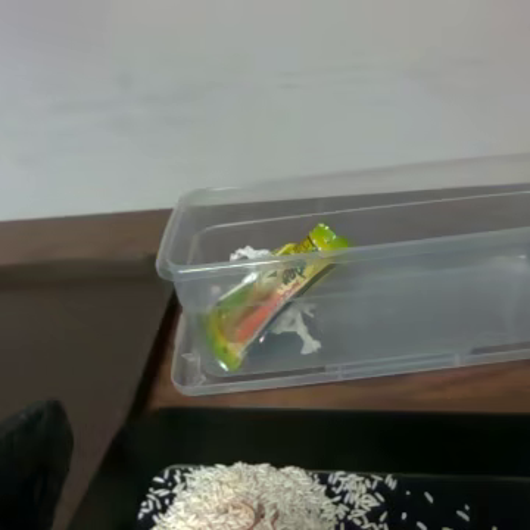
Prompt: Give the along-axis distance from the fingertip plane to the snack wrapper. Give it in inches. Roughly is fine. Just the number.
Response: 9

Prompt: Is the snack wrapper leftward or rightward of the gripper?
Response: left

